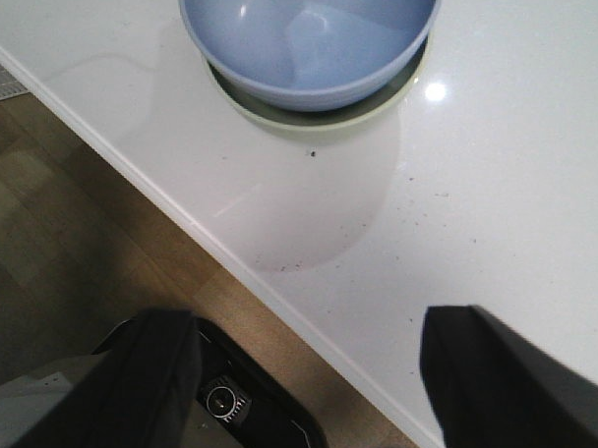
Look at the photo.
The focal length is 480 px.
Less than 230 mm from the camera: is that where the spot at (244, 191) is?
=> nope
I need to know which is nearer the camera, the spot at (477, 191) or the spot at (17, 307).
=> spot at (477, 191)
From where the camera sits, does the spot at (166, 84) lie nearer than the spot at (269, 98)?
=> nope
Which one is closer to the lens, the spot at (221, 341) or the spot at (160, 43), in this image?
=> spot at (160, 43)
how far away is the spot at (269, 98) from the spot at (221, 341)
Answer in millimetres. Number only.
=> 803
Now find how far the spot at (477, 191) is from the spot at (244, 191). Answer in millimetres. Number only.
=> 150
